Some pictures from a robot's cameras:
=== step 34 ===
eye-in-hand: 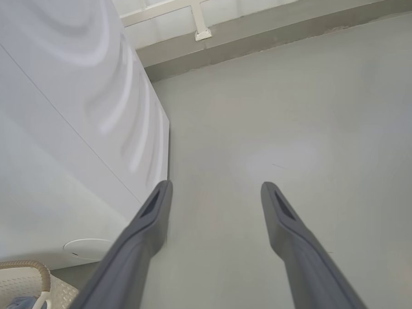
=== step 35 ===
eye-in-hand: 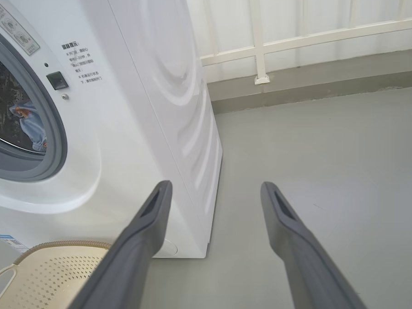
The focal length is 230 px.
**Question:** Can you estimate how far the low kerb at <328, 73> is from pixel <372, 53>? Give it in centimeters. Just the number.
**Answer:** 25.5

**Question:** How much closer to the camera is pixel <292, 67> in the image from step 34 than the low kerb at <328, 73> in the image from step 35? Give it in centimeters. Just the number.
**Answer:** 22.0

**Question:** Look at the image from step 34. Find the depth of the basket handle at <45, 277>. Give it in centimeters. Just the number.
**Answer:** 34.6

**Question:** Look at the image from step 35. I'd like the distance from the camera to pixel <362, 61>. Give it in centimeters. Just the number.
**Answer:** 97.6

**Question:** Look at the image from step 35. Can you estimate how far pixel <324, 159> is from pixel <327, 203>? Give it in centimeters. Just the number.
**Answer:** 17.3

